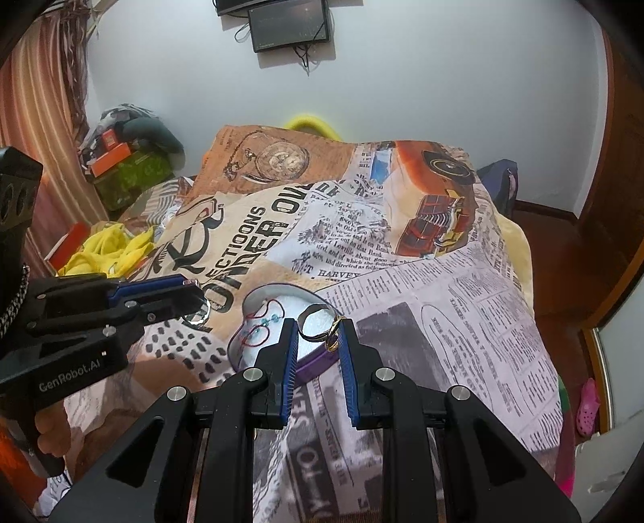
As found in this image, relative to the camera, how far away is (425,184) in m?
0.49

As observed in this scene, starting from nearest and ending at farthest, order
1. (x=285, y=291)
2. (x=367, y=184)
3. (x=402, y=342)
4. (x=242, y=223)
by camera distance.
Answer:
1. (x=402, y=342)
2. (x=285, y=291)
3. (x=242, y=223)
4. (x=367, y=184)

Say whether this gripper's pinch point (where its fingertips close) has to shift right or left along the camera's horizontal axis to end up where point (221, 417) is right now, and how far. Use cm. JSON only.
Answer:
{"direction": "left", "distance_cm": 2.7}

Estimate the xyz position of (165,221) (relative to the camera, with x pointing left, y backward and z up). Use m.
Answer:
(0.446, -0.642, 0.133)

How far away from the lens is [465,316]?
21.0cm

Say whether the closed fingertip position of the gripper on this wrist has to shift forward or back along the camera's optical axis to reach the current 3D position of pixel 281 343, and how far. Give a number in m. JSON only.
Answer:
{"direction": "back", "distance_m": 0.031}

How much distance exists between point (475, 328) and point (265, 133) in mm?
660

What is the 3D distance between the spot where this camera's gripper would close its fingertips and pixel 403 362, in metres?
0.11

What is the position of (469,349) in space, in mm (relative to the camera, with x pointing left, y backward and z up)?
(-139, -183, -75)

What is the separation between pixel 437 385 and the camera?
0.17 metres

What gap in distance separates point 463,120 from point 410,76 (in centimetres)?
37.8

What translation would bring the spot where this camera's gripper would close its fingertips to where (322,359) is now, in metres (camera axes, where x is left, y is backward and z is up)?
(-0.005, -0.058, -0.037)

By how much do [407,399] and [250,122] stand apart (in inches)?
60.82

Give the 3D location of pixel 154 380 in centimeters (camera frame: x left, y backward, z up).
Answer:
(14.2, -17.0, -10.2)

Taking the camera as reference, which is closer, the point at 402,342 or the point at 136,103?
the point at 402,342

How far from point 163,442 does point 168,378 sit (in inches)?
6.68

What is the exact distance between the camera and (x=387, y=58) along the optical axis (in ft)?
2.89

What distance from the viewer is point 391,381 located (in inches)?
2.87

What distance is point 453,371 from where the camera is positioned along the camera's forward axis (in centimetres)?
17.2

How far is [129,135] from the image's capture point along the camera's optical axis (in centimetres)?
105.2

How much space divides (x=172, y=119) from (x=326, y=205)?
1.62m

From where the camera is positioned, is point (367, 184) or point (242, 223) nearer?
point (242, 223)

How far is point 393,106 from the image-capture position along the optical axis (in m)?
1.06

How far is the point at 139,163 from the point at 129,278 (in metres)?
1.37

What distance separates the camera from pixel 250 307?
229mm

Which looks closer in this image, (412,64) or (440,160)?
(440,160)

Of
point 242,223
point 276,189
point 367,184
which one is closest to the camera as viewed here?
point 242,223
